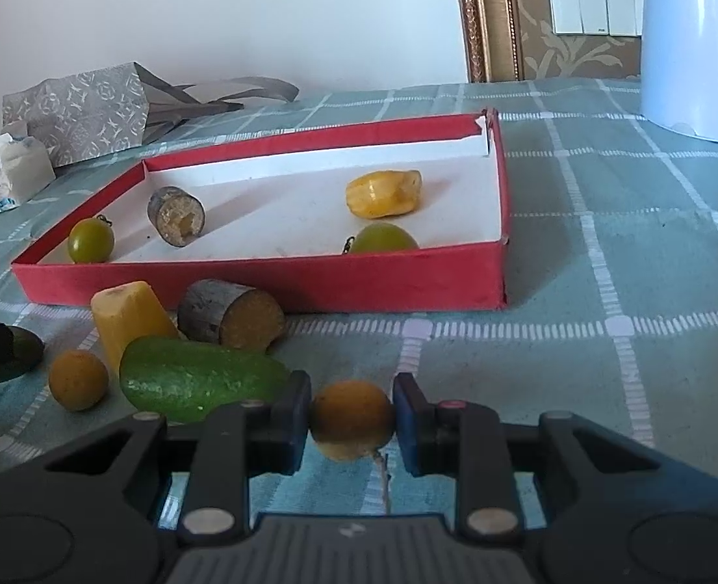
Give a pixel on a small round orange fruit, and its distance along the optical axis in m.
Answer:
[353,419], 0.119 m

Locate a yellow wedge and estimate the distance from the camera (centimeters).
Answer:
[128, 318], 18.4 centimeters

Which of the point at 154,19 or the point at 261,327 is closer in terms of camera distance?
the point at 261,327

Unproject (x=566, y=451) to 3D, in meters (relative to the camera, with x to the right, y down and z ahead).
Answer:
(0.035, 0.027, 0.074)

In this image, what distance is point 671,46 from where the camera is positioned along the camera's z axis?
0.34 m

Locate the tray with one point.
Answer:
(355, 284)

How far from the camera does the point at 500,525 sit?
58mm

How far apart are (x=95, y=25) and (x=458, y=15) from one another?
2.389 ft

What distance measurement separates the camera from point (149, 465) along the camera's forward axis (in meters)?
0.07

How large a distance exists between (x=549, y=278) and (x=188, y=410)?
175mm

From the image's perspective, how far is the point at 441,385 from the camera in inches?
7.29

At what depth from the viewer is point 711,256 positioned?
0.21 metres

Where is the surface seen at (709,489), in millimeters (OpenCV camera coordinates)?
(54, 31, 55)

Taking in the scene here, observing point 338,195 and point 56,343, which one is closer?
point 56,343

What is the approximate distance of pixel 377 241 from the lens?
8.65 inches

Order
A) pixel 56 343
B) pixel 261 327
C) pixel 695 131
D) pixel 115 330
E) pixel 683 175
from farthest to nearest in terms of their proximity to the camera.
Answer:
pixel 695 131
pixel 683 175
pixel 56 343
pixel 261 327
pixel 115 330

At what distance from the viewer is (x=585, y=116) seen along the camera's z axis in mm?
421

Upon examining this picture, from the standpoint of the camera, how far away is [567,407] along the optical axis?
0.534ft

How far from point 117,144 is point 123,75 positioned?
9.3cm

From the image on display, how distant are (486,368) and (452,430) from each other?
0.328ft
